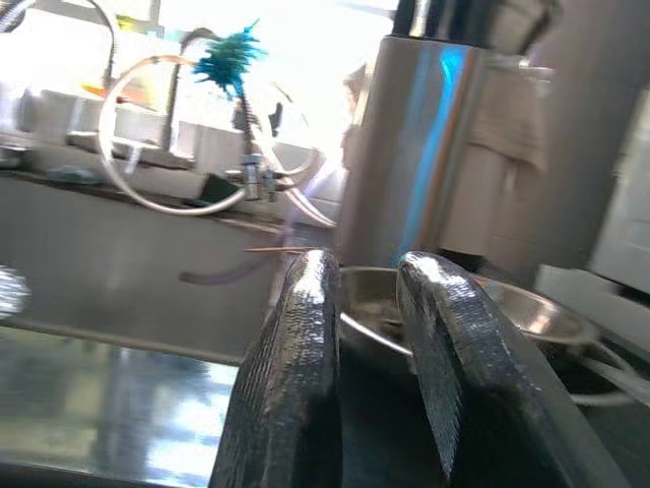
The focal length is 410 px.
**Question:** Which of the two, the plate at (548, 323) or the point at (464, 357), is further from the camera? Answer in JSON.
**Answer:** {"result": "plate at (548, 323)"}

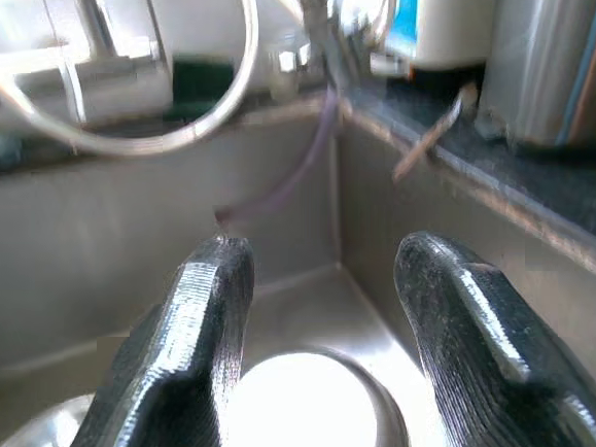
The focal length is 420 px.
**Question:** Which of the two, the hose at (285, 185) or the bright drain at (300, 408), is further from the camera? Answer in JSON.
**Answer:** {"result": "hose"}

